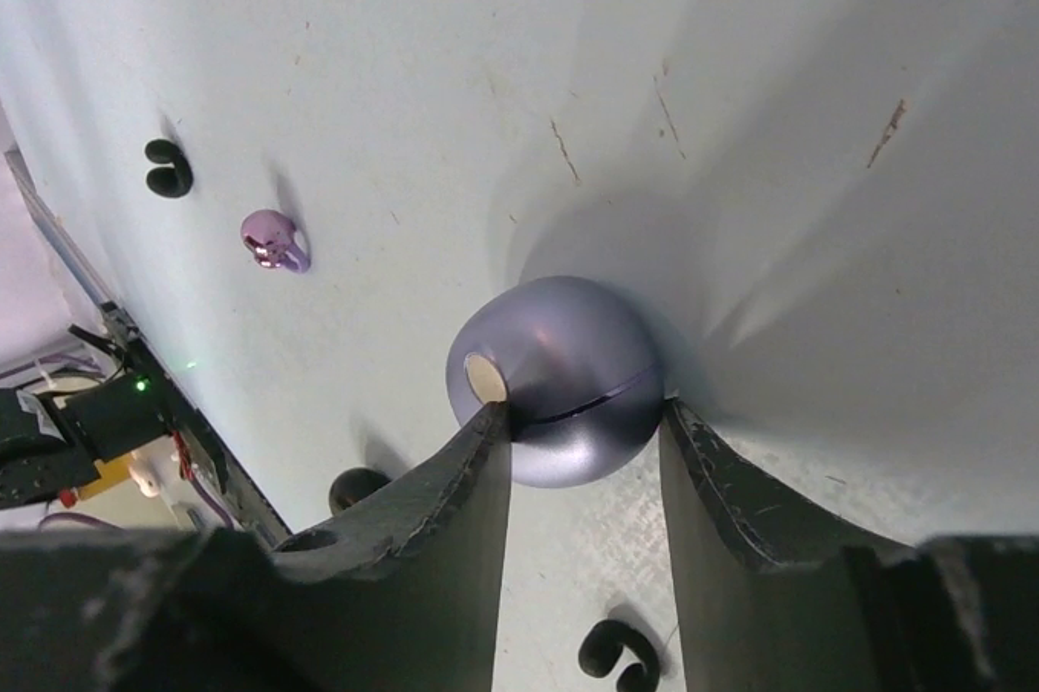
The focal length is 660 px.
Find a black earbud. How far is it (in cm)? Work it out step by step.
Location: (169, 181)
Endpoints: (167, 139), (170, 199)
Size in pixels = sqrt((170 - 167)**2 + (199 - 139)**2) = 60 px
True size ~ 2.7 cm
Distance from the camera = focal length * true size / size in pixels = 660 * 2.7 / 60 = 29.7 cm
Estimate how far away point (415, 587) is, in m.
0.063
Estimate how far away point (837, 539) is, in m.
0.072
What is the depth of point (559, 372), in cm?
13.8
